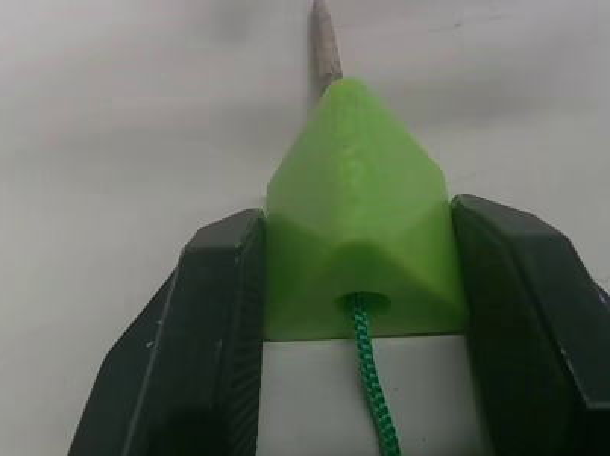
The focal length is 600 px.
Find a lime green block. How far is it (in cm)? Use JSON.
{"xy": [358, 215], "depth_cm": 8.0}
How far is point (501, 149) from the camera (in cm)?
11.6
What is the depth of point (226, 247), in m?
0.077
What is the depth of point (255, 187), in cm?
11.2
